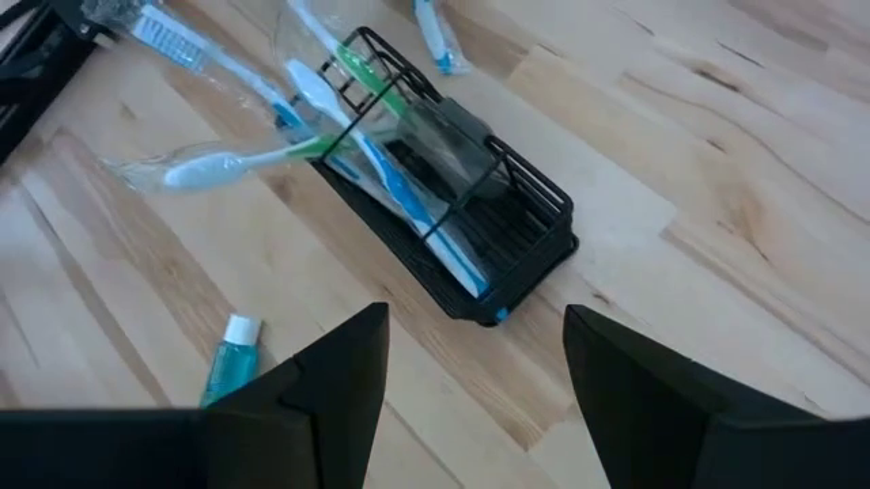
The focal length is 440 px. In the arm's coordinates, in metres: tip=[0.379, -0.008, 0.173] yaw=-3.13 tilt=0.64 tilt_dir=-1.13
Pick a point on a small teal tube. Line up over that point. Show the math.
Small teal tube: pixel (234, 364)
Spot straight below the gripper: (536, 333)
Offset right in the image ≈ -0.214 m
Offset up in the image ≈ -0.022 m
Image right, in the arm's axes = (cos(yaw), sin(yaw)) = (cos(-3.13), sin(-3.13)) = (-1.000, -0.012)
Image up, in the arm's axes = (-sin(yaw), cos(yaw)) = (0.012, -1.000)
Move = offset right × image right + offset up × image up = -0.214 × (-1.000, -0.012) + (-0.022) × (0.012, -1.000) = (0.214, 0.025) m
New position = tip + move = (0.379, -0.008) + (0.214, 0.025) = (0.593, 0.017) m
Length of the move = √(0.214² + 0.025²) = 0.215 m
Lined up to begin with (within 0.02 m)? 0.215 ≥ 0.02, so no
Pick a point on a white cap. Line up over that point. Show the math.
White cap: pixel (242, 326)
Spot straight below the gripper: (536, 333)
Offset right in the image ≈ -0.208 m
Offset up in the image ≈ 0.005 m
Image right, in the arm's axes = (cos(yaw), sin(yaw)) = (cos(-3.13), sin(-3.13)) = (-1.000, -0.012)
Image up, in the arm's axes = (-sin(yaw), cos(yaw)) = (0.012, -1.000)
Move = offset right × image right + offset up × image up = -0.208 × (-1.000, -0.012) + 0.005 × (0.012, -1.000) = (0.208, -0.003) m
New position = tip + move = (0.379, -0.008) + (0.208, -0.003) = (0.587, -0.011) m
Length of the move = √(0.208² + (-0.003)²) = 0.208 m
Lined up to begin with (within 0.02 m)? 0.208 ≥ 0.02, so no
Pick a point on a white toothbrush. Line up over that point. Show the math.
White toothbrush: pixel (313, 87)
Spot straight below the gripper: (536, 333)
Offset right in the image ≈ -0.098 m
Offset up in the image ≈ 0.123 m
Image right, in the arm's axes = (cos(yaw), sin(yaw)) = (cos(-3.13), sin(-3.13)) = (-1.000, -0.012)
Image up, in the arm's axes = (-sin(yaw), cos(yaw)) = (0.012, -1.000)
Move = offset right × image right + offset up × image up = -0.098 × (-1.000, -0.012) + 0.123 × (0.012, -1.000) = (0.099, -0.122) m
New position = tip + move = (0.379, -0.008) + (0.099, -0.122) = (0.478, -0.130) m
Length of the move = √(0.099² + (-0.122)²) = 0.157 m
Lined up to begin with (within 0.02 m)? 0.157 ≥ 0.02, so no
